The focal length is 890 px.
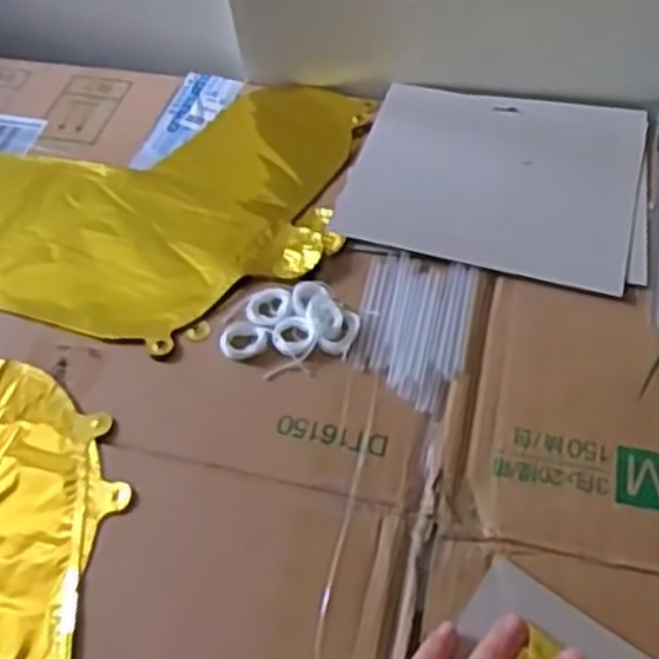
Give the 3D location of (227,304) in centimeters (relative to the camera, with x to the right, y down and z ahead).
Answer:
(-6.6, -1.8, 57.8)

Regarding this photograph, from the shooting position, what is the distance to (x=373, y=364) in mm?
543

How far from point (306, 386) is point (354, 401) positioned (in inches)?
1.21

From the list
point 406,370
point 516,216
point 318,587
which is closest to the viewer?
point 318,587

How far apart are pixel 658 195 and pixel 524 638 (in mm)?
305

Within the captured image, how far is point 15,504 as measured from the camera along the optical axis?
510 mm

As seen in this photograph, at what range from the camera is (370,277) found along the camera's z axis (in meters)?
0.579

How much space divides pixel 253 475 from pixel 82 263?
0.206 meters

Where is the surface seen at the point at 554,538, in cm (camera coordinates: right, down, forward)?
(11.6, 10.5, 47.9)

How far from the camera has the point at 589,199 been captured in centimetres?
60.5

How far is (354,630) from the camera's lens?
0.463 metres

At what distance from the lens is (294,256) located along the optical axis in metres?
0.594

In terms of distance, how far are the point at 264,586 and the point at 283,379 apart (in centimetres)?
12.1

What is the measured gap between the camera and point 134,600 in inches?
18.97

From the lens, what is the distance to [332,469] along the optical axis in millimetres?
511

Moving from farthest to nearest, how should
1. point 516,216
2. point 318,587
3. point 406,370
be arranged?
point 516,216
point 406,370
point 318,587

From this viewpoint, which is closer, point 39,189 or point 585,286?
point 585,286

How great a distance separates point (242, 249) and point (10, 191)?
19.8cm

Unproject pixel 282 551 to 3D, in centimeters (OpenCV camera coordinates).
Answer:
(-2.5, 11.4, 48.8)

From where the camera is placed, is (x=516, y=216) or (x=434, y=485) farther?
(x=516, y=216)

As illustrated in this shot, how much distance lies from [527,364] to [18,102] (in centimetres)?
47.7

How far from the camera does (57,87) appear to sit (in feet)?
2.399
